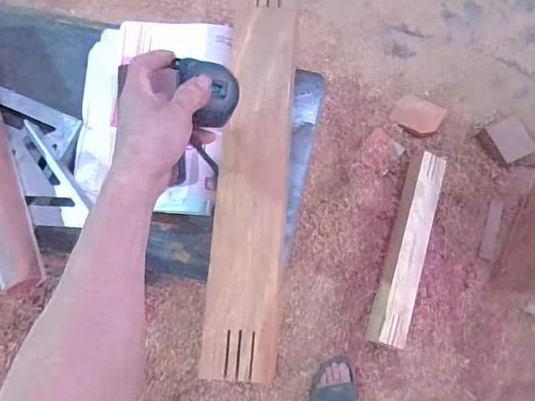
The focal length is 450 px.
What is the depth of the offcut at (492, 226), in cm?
131.0
